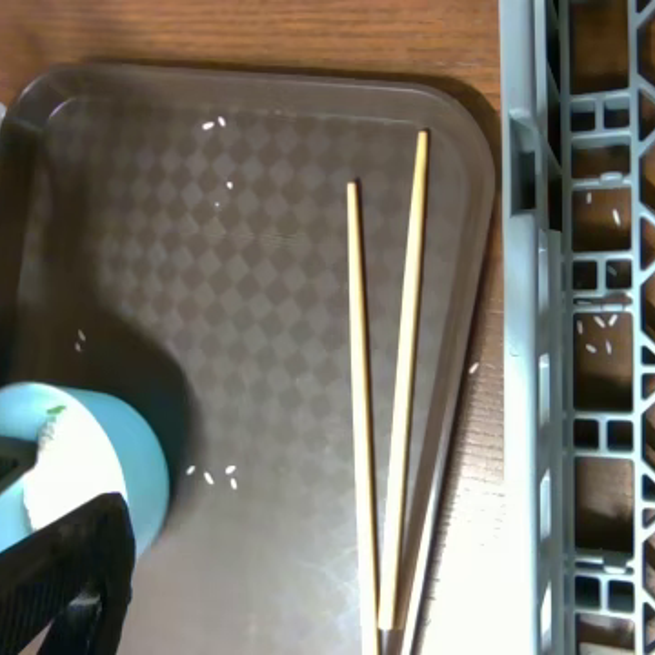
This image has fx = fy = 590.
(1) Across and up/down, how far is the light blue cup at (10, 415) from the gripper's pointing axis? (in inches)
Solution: left by 8.8 inches / down by 4.3 inches
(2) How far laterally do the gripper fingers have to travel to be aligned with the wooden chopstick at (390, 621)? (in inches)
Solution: left by 0.4 inches
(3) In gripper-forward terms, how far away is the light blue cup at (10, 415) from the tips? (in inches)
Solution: 8.0 inches
